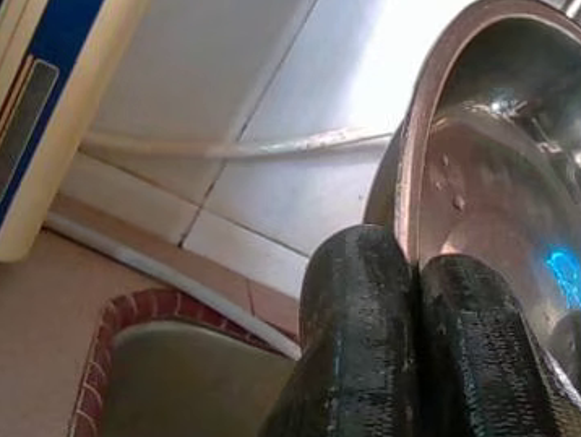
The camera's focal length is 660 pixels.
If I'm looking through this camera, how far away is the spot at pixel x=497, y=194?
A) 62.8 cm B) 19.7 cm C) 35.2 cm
B) 19.7 cm

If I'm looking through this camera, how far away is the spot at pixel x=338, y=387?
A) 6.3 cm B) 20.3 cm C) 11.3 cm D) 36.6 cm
A) 6.3 cm

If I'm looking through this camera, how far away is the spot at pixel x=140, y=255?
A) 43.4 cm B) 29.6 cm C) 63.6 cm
A) 43.4 cm

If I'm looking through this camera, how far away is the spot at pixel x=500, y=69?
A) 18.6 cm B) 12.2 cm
A) 18.6 cm

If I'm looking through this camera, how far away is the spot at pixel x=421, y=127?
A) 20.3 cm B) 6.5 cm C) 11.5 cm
C) 11.5 cm

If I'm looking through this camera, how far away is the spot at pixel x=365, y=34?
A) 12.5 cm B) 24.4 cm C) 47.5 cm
C) 47.5 cm

